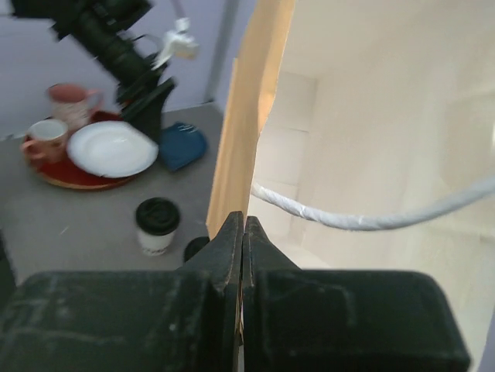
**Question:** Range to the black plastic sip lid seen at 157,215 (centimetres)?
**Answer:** 59.2 cm

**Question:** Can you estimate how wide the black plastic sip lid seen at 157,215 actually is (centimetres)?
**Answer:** 8.3 cm

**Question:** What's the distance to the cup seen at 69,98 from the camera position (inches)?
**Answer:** 29.9 in

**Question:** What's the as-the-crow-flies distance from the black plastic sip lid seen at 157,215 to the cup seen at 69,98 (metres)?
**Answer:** 0.424 m

